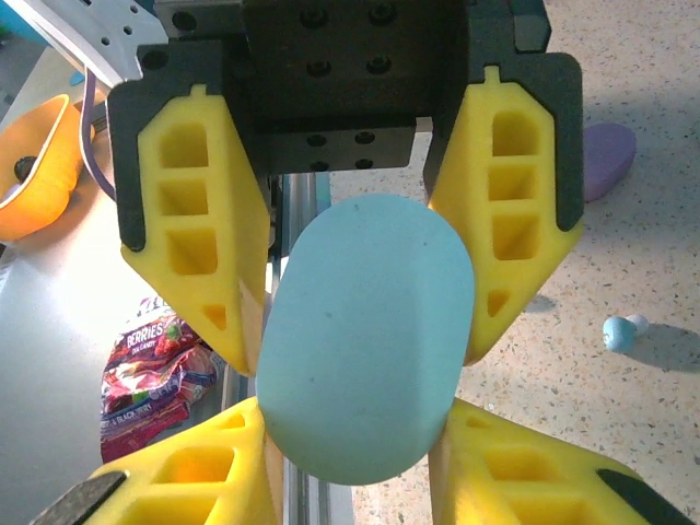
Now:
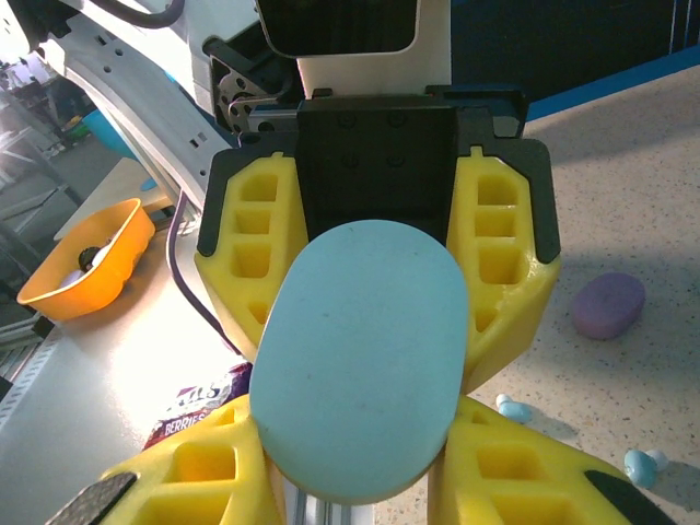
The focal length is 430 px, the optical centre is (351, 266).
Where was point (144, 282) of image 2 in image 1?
[92, 191]
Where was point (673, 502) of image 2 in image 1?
[651, 364]
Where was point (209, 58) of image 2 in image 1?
out of view
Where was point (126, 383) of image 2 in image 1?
[87, 298]
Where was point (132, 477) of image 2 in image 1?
on the gripper
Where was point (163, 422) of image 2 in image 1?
[124, 335]
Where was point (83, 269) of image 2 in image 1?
[22, 182]
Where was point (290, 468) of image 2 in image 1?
on the gripper
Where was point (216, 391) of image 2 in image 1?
hidden
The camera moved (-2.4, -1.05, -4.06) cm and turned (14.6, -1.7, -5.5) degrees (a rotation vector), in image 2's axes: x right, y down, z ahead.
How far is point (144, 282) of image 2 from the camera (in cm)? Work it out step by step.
Match in image 1: (92, 191)
Lens distortion: small
With the camera's turn undone = (92, 191) rotated by (-14.6, 1.7, 5.5) degrees = (116, 279)
Shift in x = 116 - 144 = -28 px
Pixels from centre = 116 - 351 = -235 px
Depth = (focal length × move right - pixels from centre × move ahead) / shift = (430 × (-2.4) - (-235) × (-4.06)) / (-28) = (-1032 - 954.1) / (-28) = -1986.1 / (-28) = 70.9 cm
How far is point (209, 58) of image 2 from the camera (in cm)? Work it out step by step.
Match in image 1: out of view, so can't triangulate
Depth by eye ≈ 24.2 cm
